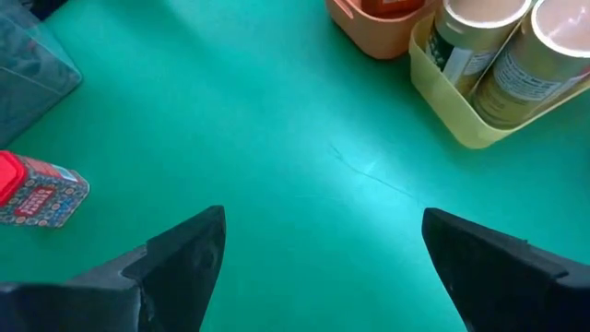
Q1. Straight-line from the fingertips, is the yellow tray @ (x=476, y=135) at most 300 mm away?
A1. yes

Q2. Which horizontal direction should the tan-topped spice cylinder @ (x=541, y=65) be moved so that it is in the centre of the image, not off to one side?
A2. left

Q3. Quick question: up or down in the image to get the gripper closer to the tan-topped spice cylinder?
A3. up

